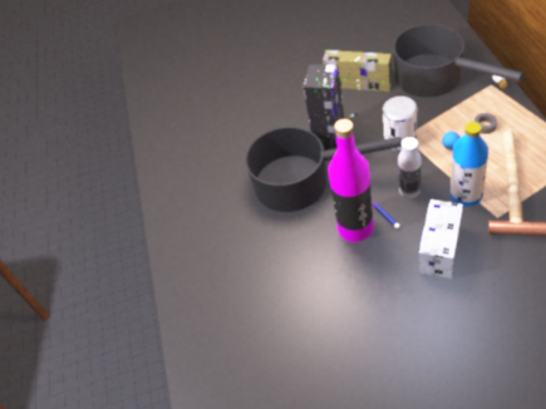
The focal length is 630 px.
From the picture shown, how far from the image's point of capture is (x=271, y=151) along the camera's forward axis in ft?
4.769

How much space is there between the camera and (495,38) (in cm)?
213.7

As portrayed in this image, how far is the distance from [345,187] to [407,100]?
329mm

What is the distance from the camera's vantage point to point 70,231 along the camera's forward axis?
249.9 centimetres

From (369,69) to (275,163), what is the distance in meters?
0.333

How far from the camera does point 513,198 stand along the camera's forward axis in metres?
1.271

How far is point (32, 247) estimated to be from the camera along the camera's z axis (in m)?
2.480

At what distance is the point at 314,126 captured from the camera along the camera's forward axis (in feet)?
4.537

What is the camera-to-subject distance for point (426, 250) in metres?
1.177

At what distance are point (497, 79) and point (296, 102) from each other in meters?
0.497

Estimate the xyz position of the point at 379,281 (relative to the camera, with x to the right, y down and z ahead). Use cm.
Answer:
(20.9, 15.1, 123.7)

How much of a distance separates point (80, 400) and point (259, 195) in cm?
108.2

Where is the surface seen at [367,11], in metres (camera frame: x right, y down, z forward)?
(0.270, -0.553, 1.786)

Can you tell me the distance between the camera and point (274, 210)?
1.391 m

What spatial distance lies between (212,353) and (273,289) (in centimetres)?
16.9

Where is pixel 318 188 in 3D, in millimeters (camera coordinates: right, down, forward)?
(98, -34, 1366)

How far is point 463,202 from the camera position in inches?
51.31
